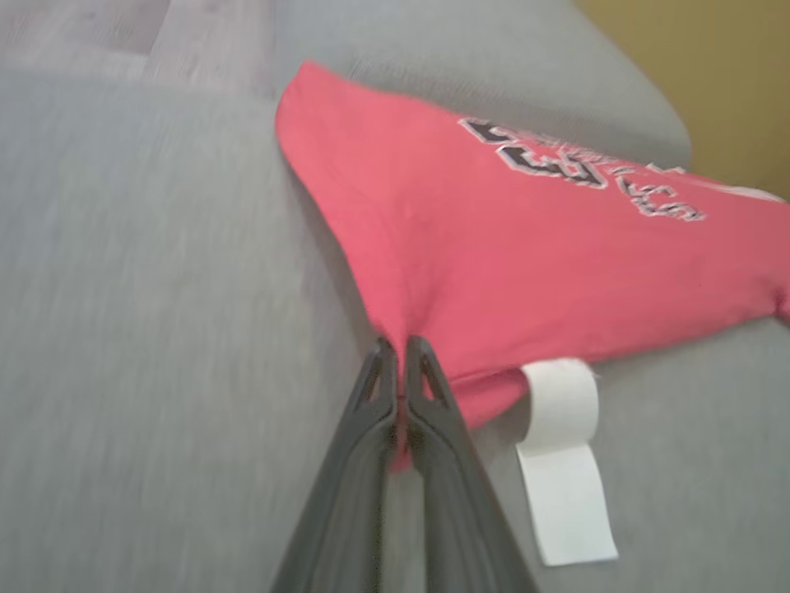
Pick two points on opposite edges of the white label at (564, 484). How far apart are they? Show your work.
Real size ~ 5.9 cm
Edges: (549, 362), (574, 563)
Apparent size = sqrt((574 - 549)**2 + (563 - 362)**2) = 203 px
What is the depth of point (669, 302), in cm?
18.6
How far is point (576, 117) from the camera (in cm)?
49.6
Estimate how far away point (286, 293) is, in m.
0.14
